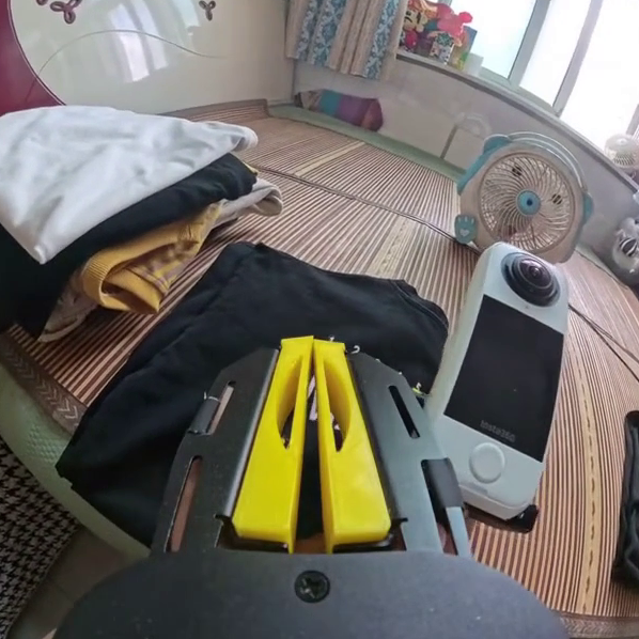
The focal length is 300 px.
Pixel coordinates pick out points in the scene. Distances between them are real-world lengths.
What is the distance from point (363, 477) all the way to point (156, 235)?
1.098ft

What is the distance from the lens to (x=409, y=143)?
1447 millimetres

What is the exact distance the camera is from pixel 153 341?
0.278 m

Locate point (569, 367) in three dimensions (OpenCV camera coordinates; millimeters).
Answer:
(481, 76, 454)

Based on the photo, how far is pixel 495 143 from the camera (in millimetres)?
564

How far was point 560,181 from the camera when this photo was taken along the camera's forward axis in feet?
1.681

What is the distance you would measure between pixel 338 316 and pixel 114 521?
0.319m

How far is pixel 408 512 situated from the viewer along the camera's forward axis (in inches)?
2.32

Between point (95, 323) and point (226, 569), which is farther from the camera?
point (95, 323)

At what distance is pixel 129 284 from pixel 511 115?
178.7cm

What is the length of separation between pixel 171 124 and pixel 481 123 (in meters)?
1.555

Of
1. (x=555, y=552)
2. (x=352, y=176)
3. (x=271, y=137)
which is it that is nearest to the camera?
(x=555, y=552)

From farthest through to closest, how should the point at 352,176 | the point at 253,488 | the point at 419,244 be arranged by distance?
the point at 352,176 > the point at 419,244 > the point at 253,488

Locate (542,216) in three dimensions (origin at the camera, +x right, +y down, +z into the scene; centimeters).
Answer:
(50.0, -24.7, 55.3)

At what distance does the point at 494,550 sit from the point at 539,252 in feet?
2.032

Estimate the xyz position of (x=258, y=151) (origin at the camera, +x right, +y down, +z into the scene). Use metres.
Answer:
(-0.189, -0.533, 0.862)

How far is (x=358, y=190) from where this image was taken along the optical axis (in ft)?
2.511

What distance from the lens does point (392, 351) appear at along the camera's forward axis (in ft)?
1.105

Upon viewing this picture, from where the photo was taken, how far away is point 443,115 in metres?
1.301

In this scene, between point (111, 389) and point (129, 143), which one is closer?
point (111, 389)

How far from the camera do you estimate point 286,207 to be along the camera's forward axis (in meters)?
0.602

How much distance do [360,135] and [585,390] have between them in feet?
4.570

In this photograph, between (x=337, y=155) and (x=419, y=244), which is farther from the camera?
(x=337, y=155)
